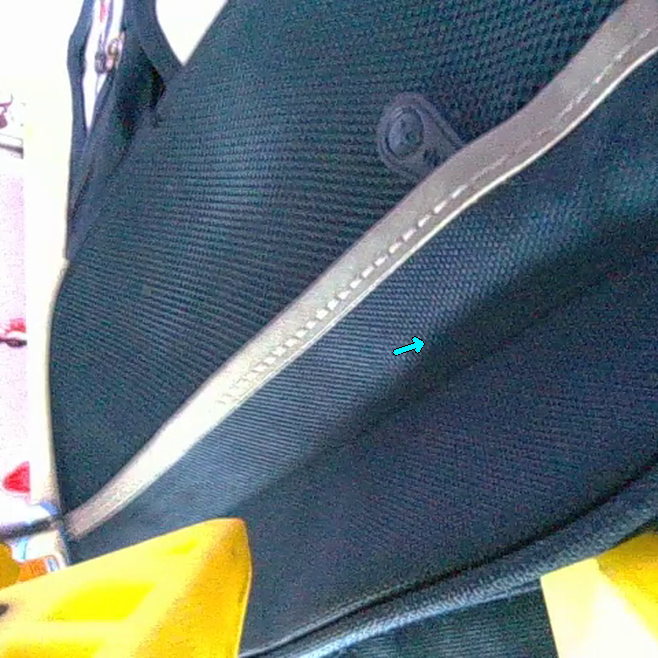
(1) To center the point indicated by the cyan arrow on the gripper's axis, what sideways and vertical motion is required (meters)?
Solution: right by 0.006, up by 0.026
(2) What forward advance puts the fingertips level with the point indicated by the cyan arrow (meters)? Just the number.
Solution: 0.023
